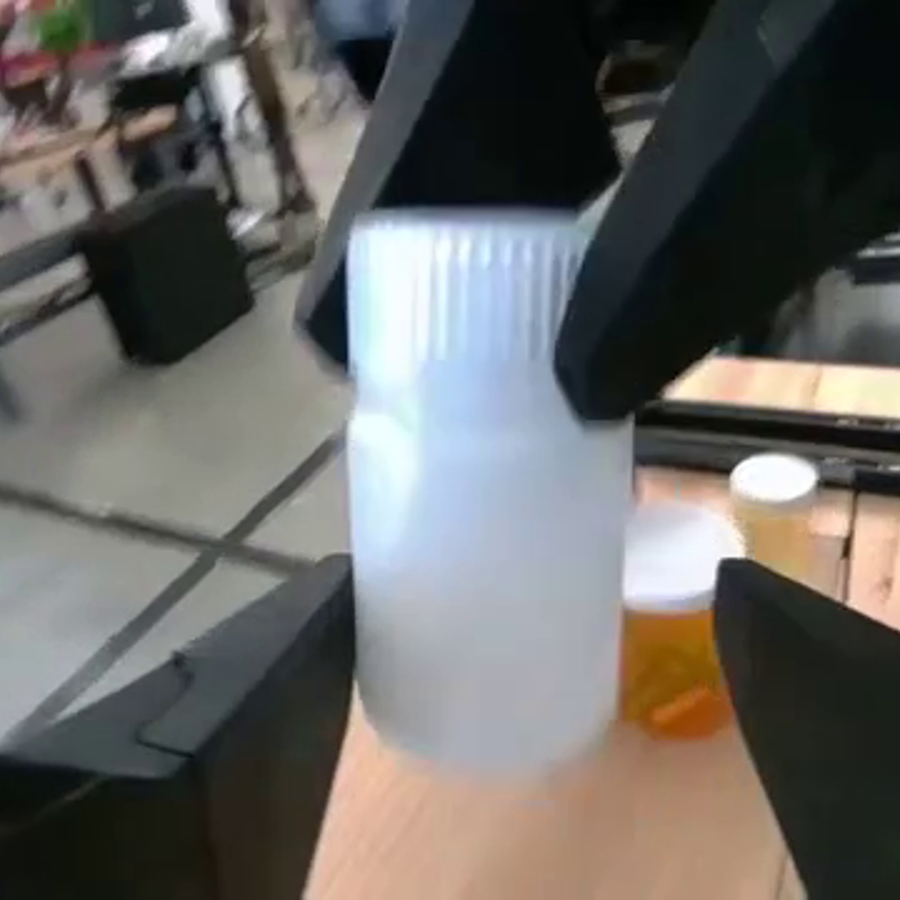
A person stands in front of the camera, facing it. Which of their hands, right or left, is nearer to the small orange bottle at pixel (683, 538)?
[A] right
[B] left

B

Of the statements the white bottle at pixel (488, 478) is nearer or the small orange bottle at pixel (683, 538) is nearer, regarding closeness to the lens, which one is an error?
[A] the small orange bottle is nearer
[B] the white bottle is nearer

A

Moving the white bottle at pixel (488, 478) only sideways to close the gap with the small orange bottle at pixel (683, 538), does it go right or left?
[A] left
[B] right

B

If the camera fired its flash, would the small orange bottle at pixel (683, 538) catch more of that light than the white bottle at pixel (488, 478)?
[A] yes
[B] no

B

